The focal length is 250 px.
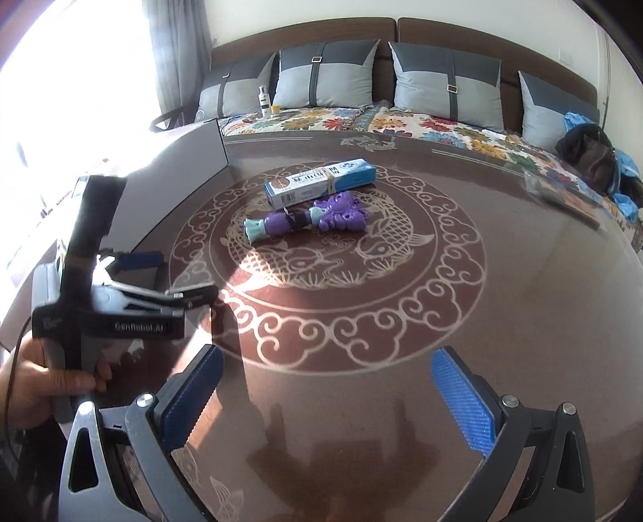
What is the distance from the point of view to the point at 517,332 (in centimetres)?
15.7

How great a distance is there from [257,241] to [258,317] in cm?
9.6

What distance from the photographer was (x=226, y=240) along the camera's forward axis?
0.855 ft

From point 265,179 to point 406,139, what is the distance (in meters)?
0.320

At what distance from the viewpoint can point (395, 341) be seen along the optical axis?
0.168 m

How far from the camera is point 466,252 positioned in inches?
8.66

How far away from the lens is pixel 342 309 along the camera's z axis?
190 millimetres

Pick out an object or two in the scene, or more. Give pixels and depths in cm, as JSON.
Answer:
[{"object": "small bottle", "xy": [264, 102], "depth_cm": 94.1}]

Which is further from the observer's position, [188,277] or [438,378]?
[188,277]

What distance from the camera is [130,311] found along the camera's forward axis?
11.9cm

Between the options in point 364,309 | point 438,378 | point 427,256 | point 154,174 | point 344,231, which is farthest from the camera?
point 154,174

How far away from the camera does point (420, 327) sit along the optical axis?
0.173m

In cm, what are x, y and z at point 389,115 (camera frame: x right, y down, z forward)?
(27.7, -69.2, 88.2)

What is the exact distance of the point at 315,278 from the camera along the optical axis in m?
0.213

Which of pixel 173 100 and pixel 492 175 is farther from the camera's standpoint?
pixel 173 100

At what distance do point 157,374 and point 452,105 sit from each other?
4.266 feet

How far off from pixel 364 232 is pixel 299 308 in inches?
4.22

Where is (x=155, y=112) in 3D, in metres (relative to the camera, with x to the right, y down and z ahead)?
(-1.272, -1.224, 1.216)
